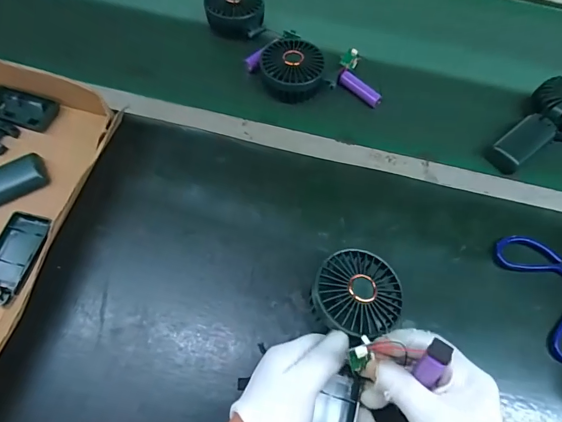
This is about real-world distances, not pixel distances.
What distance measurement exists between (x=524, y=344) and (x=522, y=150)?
241mm

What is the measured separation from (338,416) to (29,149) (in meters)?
0.45

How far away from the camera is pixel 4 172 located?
43.6 centimetres

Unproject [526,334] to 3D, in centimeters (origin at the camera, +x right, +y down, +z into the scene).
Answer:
(25.5, 12.8, 38.0)

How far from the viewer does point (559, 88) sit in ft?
1.60

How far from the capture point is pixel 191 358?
1.223ft

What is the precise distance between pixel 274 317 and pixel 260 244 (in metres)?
0.08

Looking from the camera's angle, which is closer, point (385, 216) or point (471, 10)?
point (385, 216)

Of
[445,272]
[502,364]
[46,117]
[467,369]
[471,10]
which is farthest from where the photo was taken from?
[471,10]

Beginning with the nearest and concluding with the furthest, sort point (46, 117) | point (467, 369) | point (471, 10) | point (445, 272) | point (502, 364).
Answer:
point (467, 369) → point (502, 364) → point (445, 272) → point (46, 117) → point (471, 10)

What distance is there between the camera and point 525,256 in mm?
403

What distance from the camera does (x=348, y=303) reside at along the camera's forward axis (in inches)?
13.45

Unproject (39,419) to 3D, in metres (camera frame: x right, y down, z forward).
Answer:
(-0.213, 0.184, 0.348)

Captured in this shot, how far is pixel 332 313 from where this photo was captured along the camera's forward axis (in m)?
0.34

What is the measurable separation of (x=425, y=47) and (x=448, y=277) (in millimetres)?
508

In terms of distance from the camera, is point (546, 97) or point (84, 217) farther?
point (546, 97)

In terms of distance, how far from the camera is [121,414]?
0.35m

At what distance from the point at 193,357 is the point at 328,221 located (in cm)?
19.9

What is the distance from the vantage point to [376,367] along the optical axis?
0.30 meters

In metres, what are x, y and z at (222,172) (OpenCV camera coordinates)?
(-0.069, -0.045, 0.456)

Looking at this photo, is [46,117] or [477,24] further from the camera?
[477,24]

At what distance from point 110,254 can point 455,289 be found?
14.72 inches

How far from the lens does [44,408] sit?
0.35 meters
